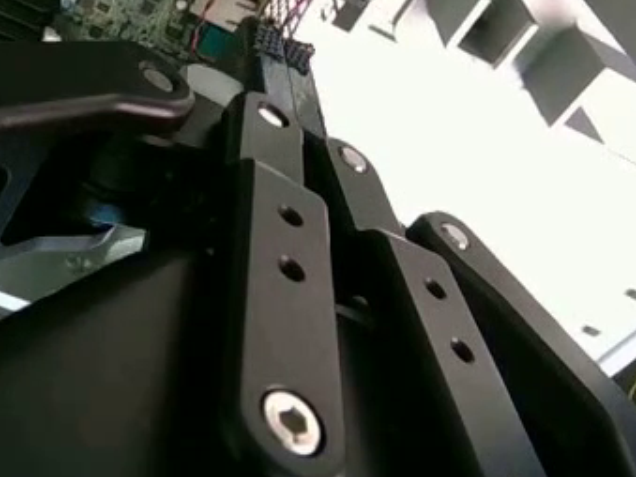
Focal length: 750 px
[request] Say which is nearer to the lens: the spot at pixel 385,72 or the spot at pixel 597,307.
[reply] spot at pixel 385,72
[request] Give me the range from the camera to the spot at pixel 363,363. (in cm) Roughly is fine. Leave out the unit.
[reply] 10
[request] How much distance separates the camera from the spot at pixel 227,119 (cm)? Roughly is fine. Leave out the unit.
[reply] 12
[request] Please compute the straight-line distance between the spot at pixel 143,79 and the spot at pixel 227,119. (in cm) Roughly is fine. Leave out the unit.
[reply] 2
[request] If I'm looking through this camera, how far away is the spot at pixel 143,79 (cm)? Roughly is fine. Leave out the unit.
[reply] 11
